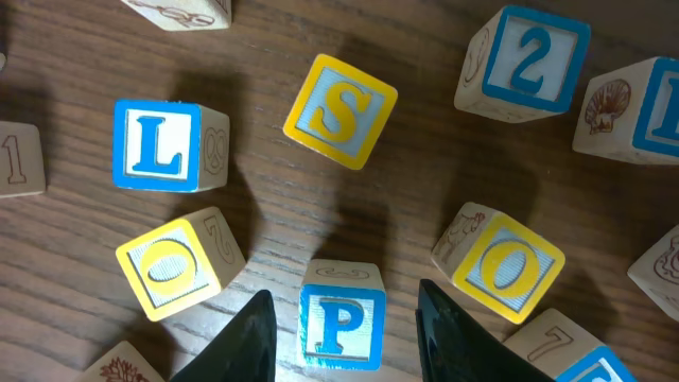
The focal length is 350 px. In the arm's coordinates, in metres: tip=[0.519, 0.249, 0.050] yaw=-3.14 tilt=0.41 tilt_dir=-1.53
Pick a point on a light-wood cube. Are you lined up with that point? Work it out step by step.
Light-wood cube: pixel (183, 260)
Going straight down, the gripper lands at: (337, 289)
Error right in the image: about -0.053 m
Error up in the image: about 0.009 m
Image right, in the arm's axes = (cos(yaw), sin(yaw)) = (cos(-3.14), sin(-3.14)) = (-1.000, -0.002)
Image up, in the arm's axes = (-sin(yaw), cos(yaw)) = (0.002, -1.000)
Move = error right * image right + error up * image up = -0.053 * (-1.000, -0.002) + 0.009 * (0.002, -1.000) = (0.053, -0.009) m
Target = tip + move = (0.519, 0.249) + (0.053, -0.009) = (0.572, 0.240) m
Distance to move = sqrt(0.053^2 + (-0.009)^2) = 0.054 m
Lined up (within 0.02 m)? 0.054 >= 0.02, so no
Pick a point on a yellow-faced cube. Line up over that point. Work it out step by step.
Yellow-faced cube: pixel (345, 102)
Going straight down, the gripper lands at: (337, 289)
Error right in the image: about 0.003 m
Error up in the image: about 0.063 m
Image right, in the arm's axes = (cos(yaw), sin(yaw)) = (cos(-3.14), sin(-3.14)) = (-1.000, -0.002)
Image up, in the arm's axes = (-sin(yaw), cos(yaw)) = (0.002, -1.000)
Move = error right * image right + error up * image up = 0.003 * (-1.000, -0.002) + 0.063 * (0.002, -1.000) = (-0.003, -0.063) m
Target = tip + move = (0.519, 0.249) + (-0.003, -0.063) = (0.516, 0.186) m
Distance to move = sqrt((-0.003)^2 + (-0.063)^2) = 0.063 m
Already lined up (within 0.02 m)? 0.063 >= 0.02, so no
